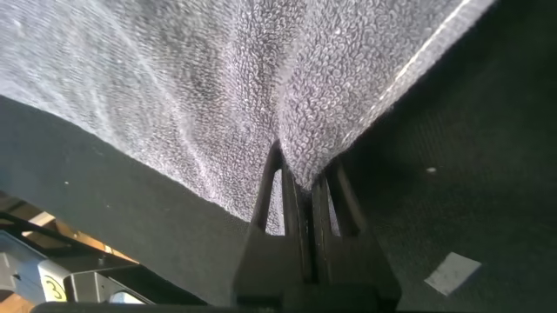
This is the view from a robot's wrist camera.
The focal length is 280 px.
### The point at (424, 81) — depth? Give it in cm. Reply in plain English.
The z-distance from the camera to the point at (424, 81) is 10.8 cm.

### The point at (433, 133) — depth? Give it in cm. Reply in plain English.
The z-distance from the camera to the point at (433, 133) is 11.6 cm.

### The point at (446, 149) — depth? Give it in cm. Reply in plain English.
The z-distance from the camera to the point at (446, 149) is 11.7 cm.

### The point at (523, 103) — depth? Give it in cm. Reply in plain English.
The z-distance from the camera to the point at (523, 103) is 9.9 cm.

